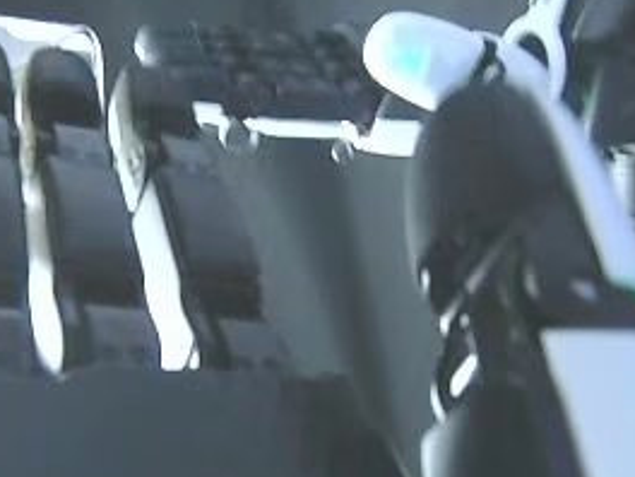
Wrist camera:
the point at (x=313, y=95) observed depth (centimetres): 35.9
straight-line distance the point at (x=309, y=87) to the point at (x=268, y=83) (centimetres): 1.9
direct distance the point at (x=463, y=13)–the point at (x=282, y=63) (centimetres): 41.5
the point at (x=311, y=15) → the point at (x=337, y=13) length (centimetres): 2.6
lens-to-point at (x=463, y=13) distance (centimetres): 73.5
the point at (x=268, y=83) depth (from camera) (centimetres): 35.6
less depth (the point at (x=282, y=63) vs the point at (x=337, y=13)): point at (x=282, y=63)
farther target (the point at (x=309, y=87), the point at (x=311, y=15)): point at (x=311, y=15)
